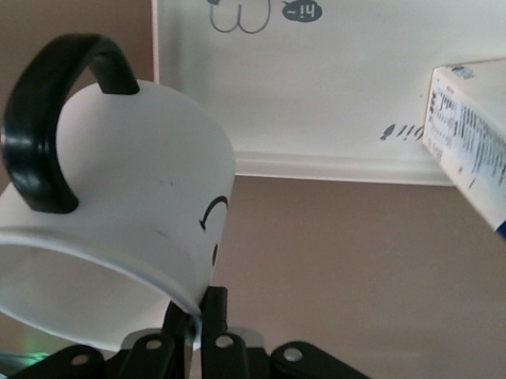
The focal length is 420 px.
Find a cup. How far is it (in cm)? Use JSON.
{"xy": [103, 232], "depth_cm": 12.0}
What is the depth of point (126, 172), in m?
0.136
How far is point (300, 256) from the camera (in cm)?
43.3
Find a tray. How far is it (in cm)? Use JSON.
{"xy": [310, 10], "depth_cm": 28.8}
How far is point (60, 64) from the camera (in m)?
0.112
